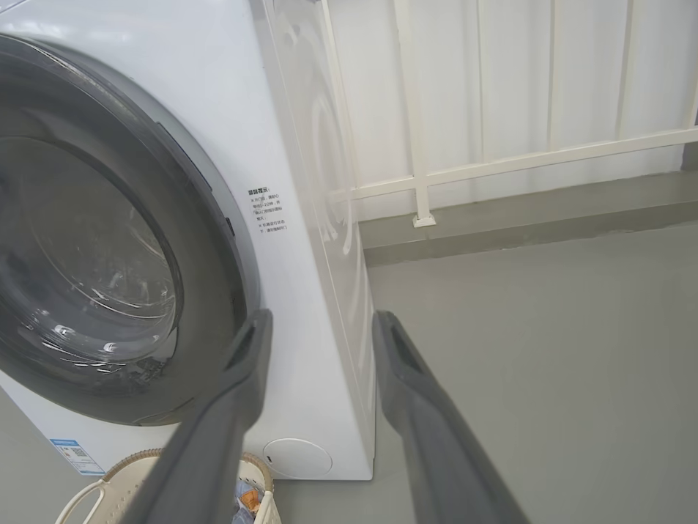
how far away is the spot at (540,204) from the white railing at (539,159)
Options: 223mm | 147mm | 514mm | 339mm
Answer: 147mm
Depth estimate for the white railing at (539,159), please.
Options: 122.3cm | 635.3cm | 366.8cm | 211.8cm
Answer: 122.3cm
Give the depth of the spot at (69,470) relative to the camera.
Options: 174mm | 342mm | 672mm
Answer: 672mm
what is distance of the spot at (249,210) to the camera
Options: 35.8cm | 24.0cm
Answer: 35.8cm
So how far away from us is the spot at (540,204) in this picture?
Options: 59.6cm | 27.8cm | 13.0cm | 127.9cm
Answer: 127.9cm
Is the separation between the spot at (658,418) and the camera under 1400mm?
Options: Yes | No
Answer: Yes
